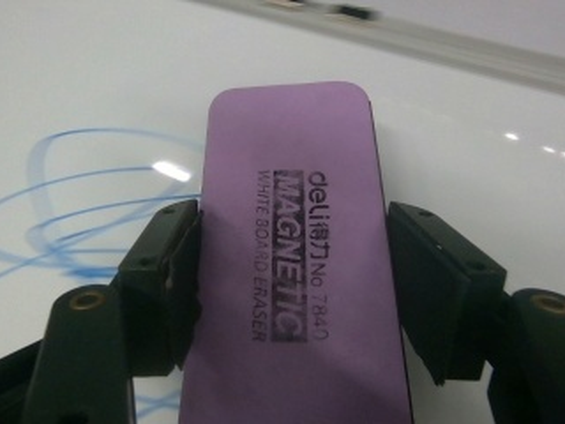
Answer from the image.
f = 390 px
| the point at (175, 172) depth from viewpoint | 0.14 meters |
| the point at (225, 80) to the point at (11, 20) straight line | 0.13 meters |
| camera range to the point at (288, 318) | 0.08 meters |
| the point at (343, 172) distance from lens | 0.09 meters |
| the point at (11, 20) depth estimate | 0.19 meters |
| distant one of the point at (399, 232), the point at (225, 80) | the point at (225, 80) |
| the point at (175, 159) camera range | 0.15 meters |
